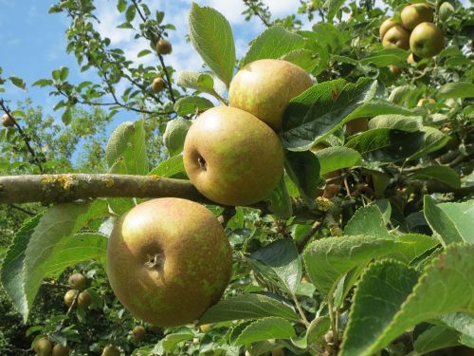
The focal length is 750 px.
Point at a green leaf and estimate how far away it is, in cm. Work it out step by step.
Location: (357, 254)
Edge pixels: (305, 265), (434, 239)
Size in the image = sqrt((434 - 305)^2 + (265 - 239)^2) = 132 px
Real size ≈ 6.9 cm
Depth = focal length * real size / size in the image = 750 * 6.9 / 132 = 39.2 cm
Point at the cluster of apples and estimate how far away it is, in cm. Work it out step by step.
Location: (224, 172)
Edge pixels: (136, 316), (286, 62)
Size in the image = sqrt((286 - 136)^2 + (316 - 62)^2) = 295 px
Real size ≈ 17.7 cm
Depth = focal length * real size / size in the image = 750 * 17.7 / 295 = 45.0 cm
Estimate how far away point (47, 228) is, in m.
0.431
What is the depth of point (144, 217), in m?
0.439
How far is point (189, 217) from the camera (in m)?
0.439
